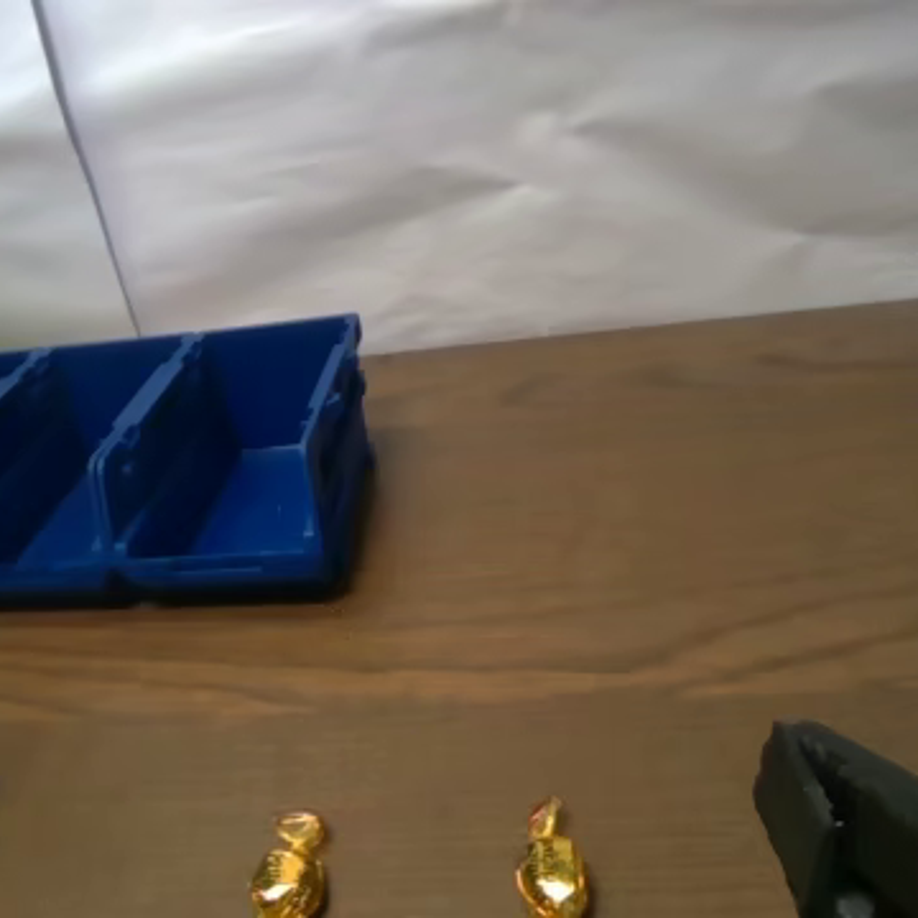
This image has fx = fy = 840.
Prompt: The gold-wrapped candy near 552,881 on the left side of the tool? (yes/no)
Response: no

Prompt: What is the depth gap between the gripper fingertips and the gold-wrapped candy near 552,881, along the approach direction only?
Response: 82 mm

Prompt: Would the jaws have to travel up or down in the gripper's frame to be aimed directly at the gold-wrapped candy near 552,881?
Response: down

